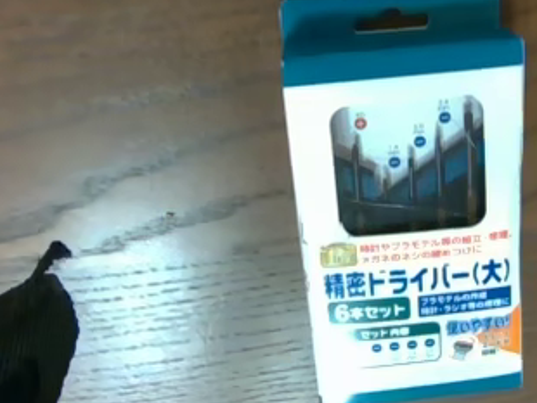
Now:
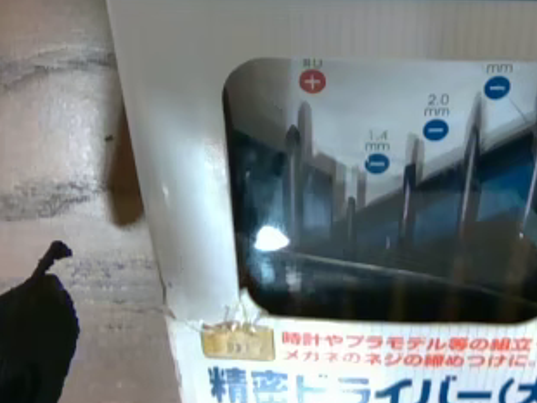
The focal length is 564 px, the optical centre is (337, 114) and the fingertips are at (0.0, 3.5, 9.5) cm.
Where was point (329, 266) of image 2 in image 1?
[378, 210]
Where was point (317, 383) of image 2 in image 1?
[380, 276]
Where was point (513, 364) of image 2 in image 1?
[475, 251]
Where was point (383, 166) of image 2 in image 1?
[397, 163]
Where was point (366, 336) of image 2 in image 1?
[401, 242]
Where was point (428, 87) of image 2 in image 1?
[413, 120]
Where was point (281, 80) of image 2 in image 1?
[346, 125]
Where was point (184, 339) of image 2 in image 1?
[311, 258]
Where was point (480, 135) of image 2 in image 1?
[441, 142]
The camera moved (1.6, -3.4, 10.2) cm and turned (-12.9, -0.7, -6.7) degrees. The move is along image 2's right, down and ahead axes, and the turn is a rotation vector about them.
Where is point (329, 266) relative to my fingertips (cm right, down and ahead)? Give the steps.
Match in image 1: (378, 210)
Lens distortion: small
Corrected for the turn = (378, 210) rotated by (12.9, 0.7, 6.7) degrees = (380, 87)
Shift in y = 87 - 266 = -179 px
Pixels from centre = 87 - 114 = -27 px
Depth = (focal length × move down - pixels from centre × move ahead) / shift = (564 × (-3.4) - (-27) × 10.2) / (-179) = (-1917.6 - (-275.4)) / (-179) = -1642.2 / (-179) = 9.2 cm
Right of the camera = (x - centre x) × depth / focal length = (329 - 337) × 9.2 / 564 = -0.1 cm
Down from the camera = (y - centre y) × depth / focal length = (266 - 114) × 9.2 / 564 = 2.5 cm
Offset = (right, down, depth) - fingertips = (-0.1, 2.5, 9.2) - (0.0, 3.5, 9.5) = (-0.1, -1.0, -0.3) cm
Would closing now pinch that exact spot? maybe
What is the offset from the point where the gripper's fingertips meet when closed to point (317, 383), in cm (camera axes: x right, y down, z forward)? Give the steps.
Match in image 1: (380, 276)
Lens distortion: small
Corrected for the turn = (380, 276) rotated by (12.9, 0.7, 6.7) degrees = (374, 149)
Shift in y = 149 - 383 = -234 px
Pixels from centre = 149 - 114 = 35 px
Depth = (focal length × move down - pixels from centre × move ahead) / shift = (564 × (-3.4) - 35 × 10.2) / (-234) = (-1917.6 - 357) / (-234) = -2274.6 / (-234) = 9.7 cm
Right of the camera = (x - centre x) × depth / focal length = (317 - 337) × 9.7 / 564 = -0.3 cm
Down from the camera = (y - centre y) × depth / focal length = (383 - 114) × 9.7 / 564 = 4.6 cm
Offset = (right, down, depth) - fingertips = (-0.3, 4.6, 9.7) - (0.0, 3.5, 9.5) = (-0.3, 1.1, 0.2) cm
Would closing now pinch that exact spot? maybe
